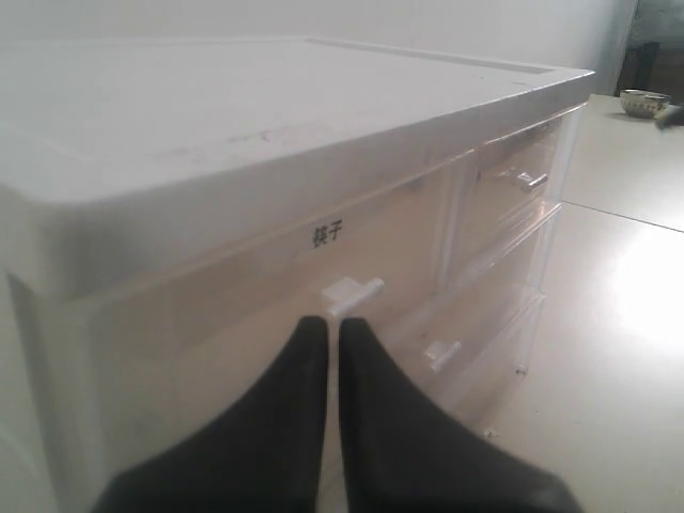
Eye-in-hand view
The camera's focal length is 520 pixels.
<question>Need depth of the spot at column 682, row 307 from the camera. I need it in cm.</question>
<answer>52.7 cm.</answer>
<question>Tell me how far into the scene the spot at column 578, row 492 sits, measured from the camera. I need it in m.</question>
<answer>0.325 m.</answer>
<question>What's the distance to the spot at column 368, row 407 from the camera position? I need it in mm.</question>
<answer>76 mm.</answer>
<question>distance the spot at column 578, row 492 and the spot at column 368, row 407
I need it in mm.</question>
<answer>316 mm.</answer>
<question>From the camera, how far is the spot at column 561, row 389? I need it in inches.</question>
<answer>16.1 in.</answer>
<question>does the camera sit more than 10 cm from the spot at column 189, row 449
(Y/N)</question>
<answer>N.</answer>
